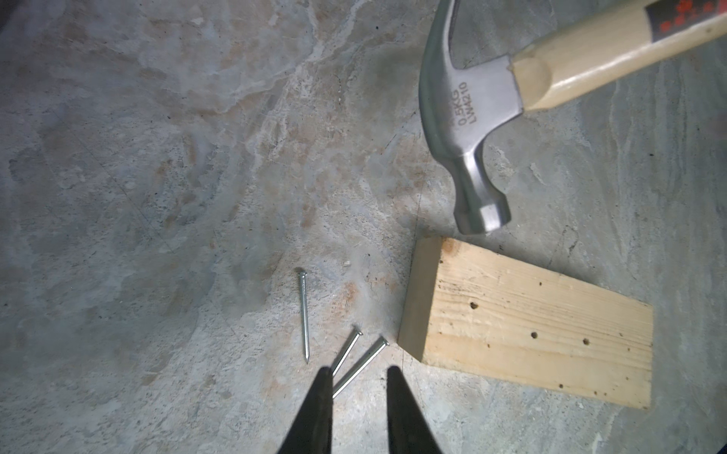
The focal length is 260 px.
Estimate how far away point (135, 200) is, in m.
0.164
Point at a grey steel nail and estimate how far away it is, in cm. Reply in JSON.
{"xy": [382, 342], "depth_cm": 18.9}
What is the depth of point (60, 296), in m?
0.150
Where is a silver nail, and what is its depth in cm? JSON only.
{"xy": [301, 273], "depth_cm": 17.9}
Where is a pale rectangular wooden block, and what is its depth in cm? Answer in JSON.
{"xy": [498, 317], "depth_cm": 17.4}
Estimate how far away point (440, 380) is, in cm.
20.1
